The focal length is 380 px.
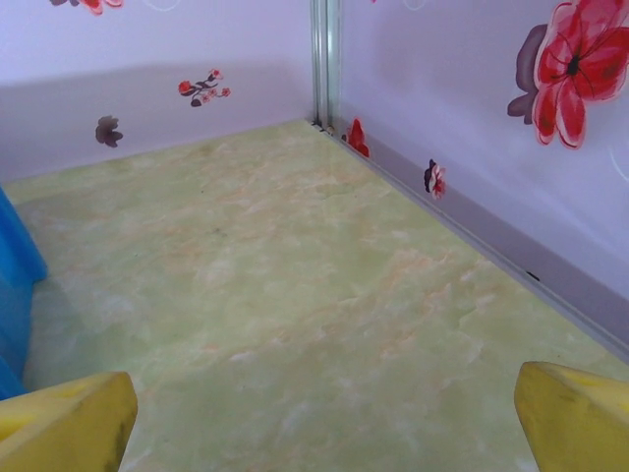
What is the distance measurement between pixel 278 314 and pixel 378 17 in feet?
1.247

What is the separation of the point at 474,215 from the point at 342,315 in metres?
0.220

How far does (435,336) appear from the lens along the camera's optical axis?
0.829ft

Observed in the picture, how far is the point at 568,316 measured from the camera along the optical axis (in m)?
0.269

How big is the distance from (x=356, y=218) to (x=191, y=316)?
173 millimetres

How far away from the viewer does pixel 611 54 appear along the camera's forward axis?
0.832 feet

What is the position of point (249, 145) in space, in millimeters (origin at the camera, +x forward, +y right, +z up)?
(506, -90, 121)

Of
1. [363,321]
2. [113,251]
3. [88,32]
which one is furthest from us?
[88,32]

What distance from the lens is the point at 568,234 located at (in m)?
0.318

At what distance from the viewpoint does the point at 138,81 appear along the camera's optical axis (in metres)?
0.488

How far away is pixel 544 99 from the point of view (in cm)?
30.3

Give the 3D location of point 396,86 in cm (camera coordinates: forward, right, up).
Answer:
(46.5, 9.7, 18.4)

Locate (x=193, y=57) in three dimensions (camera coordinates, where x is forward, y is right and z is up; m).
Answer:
(0.502, -0.164, 0.237)

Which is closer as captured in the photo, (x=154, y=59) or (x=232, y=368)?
(x=232, y=368)

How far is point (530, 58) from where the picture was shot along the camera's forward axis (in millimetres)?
304

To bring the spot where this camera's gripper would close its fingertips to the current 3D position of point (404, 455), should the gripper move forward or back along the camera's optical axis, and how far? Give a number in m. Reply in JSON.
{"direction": "forward", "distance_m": 0.101}

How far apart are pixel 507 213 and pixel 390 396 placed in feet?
0.772

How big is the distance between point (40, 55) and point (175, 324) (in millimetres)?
383

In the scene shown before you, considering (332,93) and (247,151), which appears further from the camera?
(332,93)

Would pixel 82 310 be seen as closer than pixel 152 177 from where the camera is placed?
Yes

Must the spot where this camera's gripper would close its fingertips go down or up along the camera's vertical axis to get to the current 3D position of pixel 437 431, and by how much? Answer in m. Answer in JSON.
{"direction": "down", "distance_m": 0.068}

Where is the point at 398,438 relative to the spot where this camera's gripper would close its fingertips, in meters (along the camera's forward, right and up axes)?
(0.108, 0.041, -0.070)

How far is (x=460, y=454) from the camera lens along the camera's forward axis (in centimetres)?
19.3

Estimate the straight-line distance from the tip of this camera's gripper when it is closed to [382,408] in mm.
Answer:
141

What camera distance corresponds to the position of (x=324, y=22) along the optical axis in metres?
0.534

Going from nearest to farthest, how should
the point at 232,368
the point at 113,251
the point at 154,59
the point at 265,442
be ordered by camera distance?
the point at 265,442, the point at 232,368, the point at 113,251, the point at 154,59

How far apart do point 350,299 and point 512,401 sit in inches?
4.70
